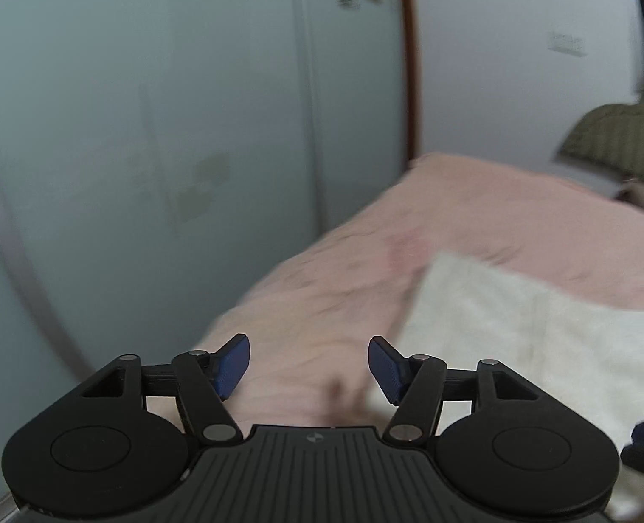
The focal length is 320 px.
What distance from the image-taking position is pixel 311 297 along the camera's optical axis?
0.285 meters

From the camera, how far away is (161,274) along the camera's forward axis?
54.1 cm

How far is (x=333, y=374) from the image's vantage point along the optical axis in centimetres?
20.9

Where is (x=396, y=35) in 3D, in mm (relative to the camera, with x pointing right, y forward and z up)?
(337, 1121, 1009)

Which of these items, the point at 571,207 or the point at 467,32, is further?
the point at 467,32

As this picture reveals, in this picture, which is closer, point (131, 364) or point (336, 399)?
point (131, 364)

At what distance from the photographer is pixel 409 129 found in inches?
56.65

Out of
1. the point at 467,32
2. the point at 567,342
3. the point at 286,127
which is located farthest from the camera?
the point at 467,32

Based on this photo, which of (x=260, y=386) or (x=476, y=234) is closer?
(x=260, y=386)

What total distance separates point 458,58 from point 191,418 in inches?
63.08

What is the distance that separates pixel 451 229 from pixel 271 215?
0.486 meters

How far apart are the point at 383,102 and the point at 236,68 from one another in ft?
2.609

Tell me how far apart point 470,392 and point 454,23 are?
5.227 feet

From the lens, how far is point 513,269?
1.040 feet

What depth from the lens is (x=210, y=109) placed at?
531 mm

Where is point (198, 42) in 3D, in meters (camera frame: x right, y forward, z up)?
(-0.225, 0.454, 0.409)

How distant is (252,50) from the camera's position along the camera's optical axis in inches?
22.02

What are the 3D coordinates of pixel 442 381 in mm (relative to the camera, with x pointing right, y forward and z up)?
(37, 87, -36)

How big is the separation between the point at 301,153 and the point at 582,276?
2.285ft

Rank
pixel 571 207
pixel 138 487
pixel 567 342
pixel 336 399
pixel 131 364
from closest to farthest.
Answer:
pixel 138 487, pixel 131 364, pixel 336 399, pixel 567 342, pixel 571 207

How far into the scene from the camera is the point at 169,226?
0.533 m

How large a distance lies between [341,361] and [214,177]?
49.6cm

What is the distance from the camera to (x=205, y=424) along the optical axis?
0.061 meters
